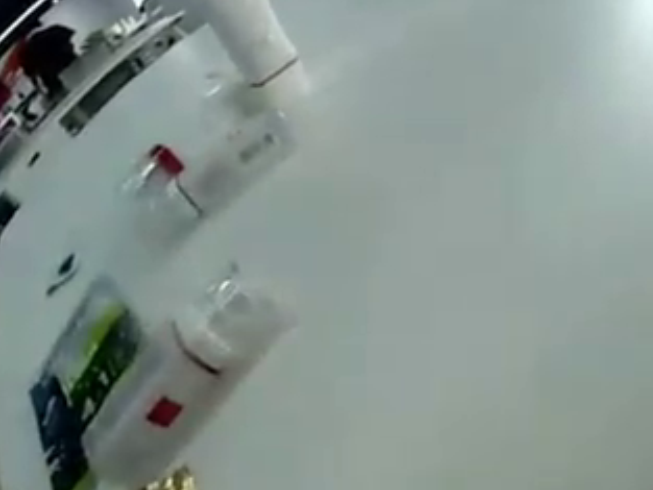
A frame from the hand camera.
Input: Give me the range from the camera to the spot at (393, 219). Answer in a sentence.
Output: The spot at (393, 219) sits 0.210 m from the camera.
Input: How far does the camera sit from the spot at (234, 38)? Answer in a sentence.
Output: Looking through the camera, the spot at (234, 38) is about 0.304 m away.
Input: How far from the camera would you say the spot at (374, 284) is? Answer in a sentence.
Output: The spot at (374, 284) lies at roughly 0.189 m from the camera.
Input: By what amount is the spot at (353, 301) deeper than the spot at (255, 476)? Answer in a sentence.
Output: Behind the spot at (255, 476), at a greater camera distance, sits the spot at (353, 301), by 0.031 m.
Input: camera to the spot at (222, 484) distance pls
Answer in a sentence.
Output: The distance between the lens and the spot at (222, 484) is 0.163 m.
